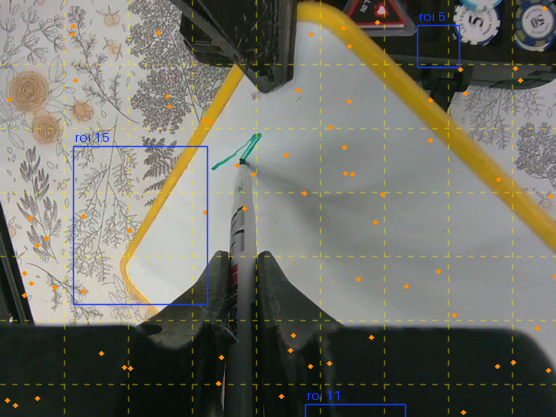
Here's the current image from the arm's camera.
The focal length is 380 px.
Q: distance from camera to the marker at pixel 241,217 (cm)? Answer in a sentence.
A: That's 14.8 cm.
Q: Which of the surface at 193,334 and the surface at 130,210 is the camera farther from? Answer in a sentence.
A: The surface at 130,210 sits farther back.
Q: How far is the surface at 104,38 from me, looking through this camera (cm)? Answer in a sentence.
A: The depth is 35.0 cm.
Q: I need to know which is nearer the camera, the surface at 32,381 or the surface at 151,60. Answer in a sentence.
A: The closer one is the surface at 32,381.
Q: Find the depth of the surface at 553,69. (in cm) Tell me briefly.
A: Roughly 33.2 cm.
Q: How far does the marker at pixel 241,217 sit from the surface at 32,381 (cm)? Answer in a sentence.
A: It comes to 12.0 cm.
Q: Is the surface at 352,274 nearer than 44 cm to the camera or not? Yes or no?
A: yes
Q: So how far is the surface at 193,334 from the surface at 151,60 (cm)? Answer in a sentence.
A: I get 34.7 cm.
